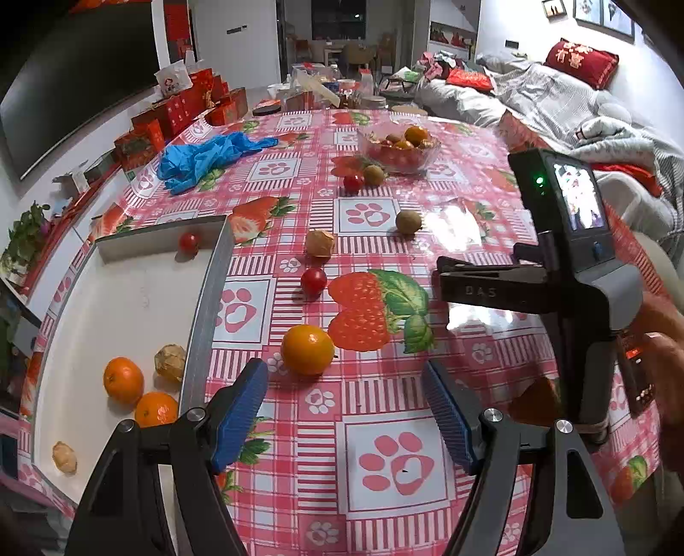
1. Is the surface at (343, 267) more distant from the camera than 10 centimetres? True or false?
true
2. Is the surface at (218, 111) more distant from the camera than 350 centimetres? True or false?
false
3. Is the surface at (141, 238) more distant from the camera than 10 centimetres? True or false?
true
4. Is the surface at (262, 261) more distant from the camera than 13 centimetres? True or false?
true
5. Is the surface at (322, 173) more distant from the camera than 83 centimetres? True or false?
false
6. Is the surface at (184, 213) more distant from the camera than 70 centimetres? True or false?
false
